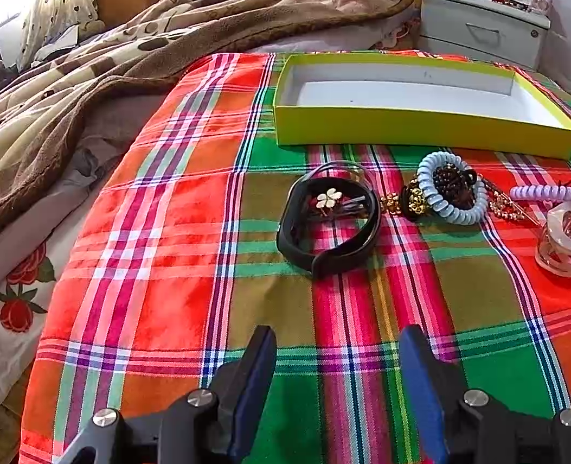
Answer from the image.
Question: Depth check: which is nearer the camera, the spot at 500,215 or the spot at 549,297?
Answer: spot at 549,297

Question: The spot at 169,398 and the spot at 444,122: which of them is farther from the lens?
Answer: spot at 444,122

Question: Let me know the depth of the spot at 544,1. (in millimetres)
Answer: 684

